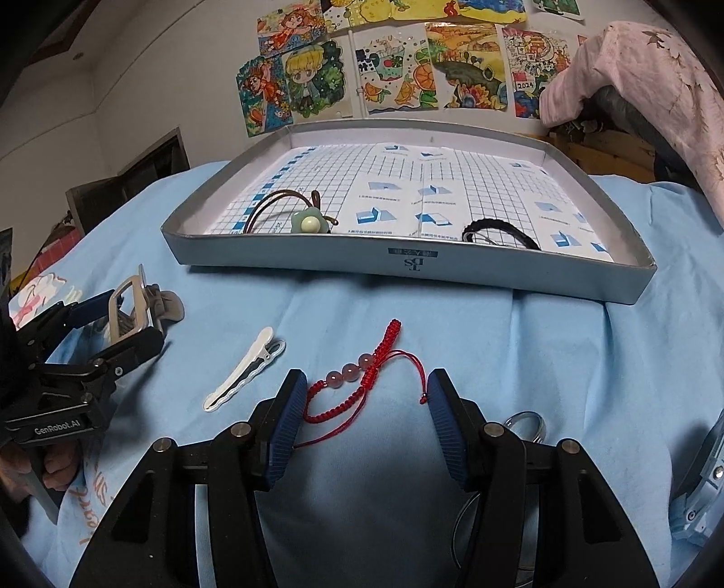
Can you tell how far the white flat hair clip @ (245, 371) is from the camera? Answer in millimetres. Approx. 127 mm
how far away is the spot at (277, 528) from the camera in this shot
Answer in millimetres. Approx. 72 mm
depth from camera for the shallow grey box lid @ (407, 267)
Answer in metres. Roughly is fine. Approx. 0.14 m
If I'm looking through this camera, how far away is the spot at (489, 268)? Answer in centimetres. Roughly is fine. Approx. 13 cm
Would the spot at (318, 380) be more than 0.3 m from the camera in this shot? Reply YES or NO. NO
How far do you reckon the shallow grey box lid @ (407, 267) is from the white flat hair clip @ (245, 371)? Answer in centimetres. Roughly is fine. Approx. 10 cm
